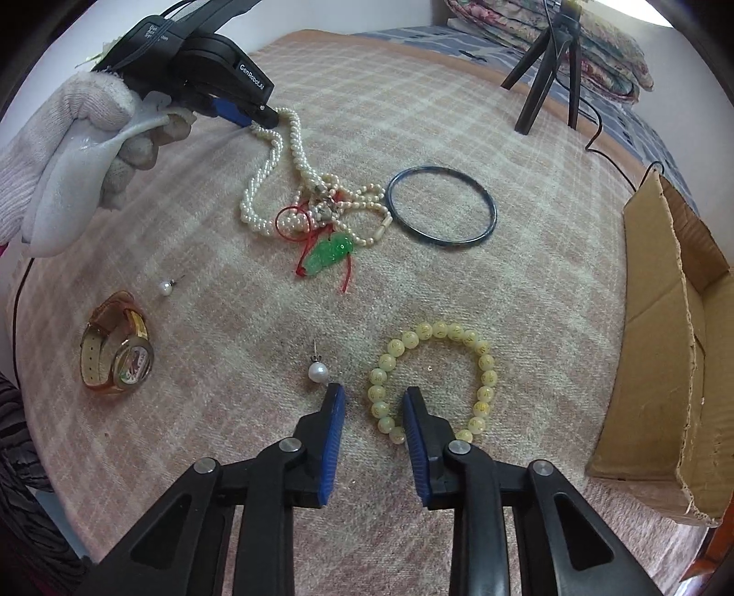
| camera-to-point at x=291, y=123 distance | 7.6 inches. |
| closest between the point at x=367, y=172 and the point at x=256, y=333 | The point at x=256, y=333. |
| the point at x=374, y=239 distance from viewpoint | 5.8 inches. |
